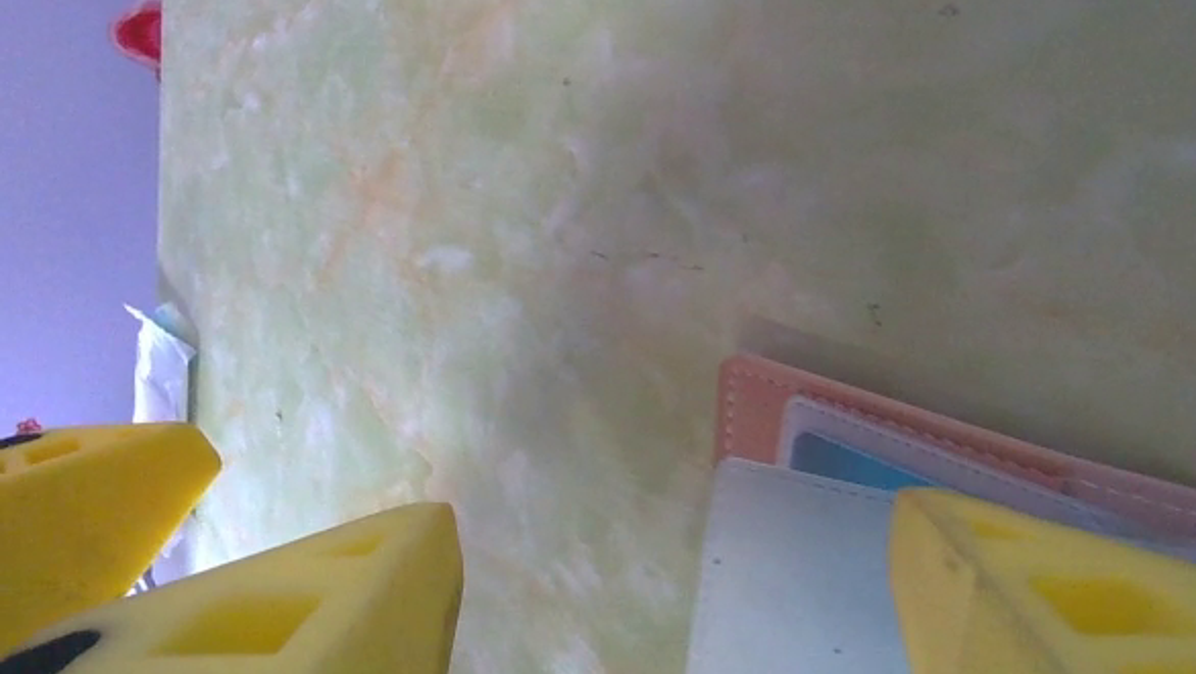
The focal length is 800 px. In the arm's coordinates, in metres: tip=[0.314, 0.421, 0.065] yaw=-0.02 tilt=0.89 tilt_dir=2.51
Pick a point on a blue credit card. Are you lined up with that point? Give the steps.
Blue credit card: at (819, 456)
Where the gripper would land if lowered vertically: (883, 454)
Offset right in the picture ≈ -0.012 m
Offset up in the picture ≈ -0.002 m
Picture right, in the arm's axes = (cos(yaw), sin(yaw)) = (cos(-0.02), sin(-0.02)) = (1.000, -0.020)
Picture up, in the arm's axes = (-sin(yaw), cos(yaw)) = (0.020, 1.000)
Move = offset right × picture right + offset up × picture up = -0.012 × (1.000, -0.020) + (-0.002) × (0.020, 1.000) = (-0.012, -0.002) m
Target = tip + move = (0.314, 0.421) + (-0.012, -0.002) = (0.302, 0.419) m
Length of the move = √((-0.012)² + (-0.002)²) = 0.012 m
Lined up (within 0.02 m)? 0.012 < 0.02, so yes
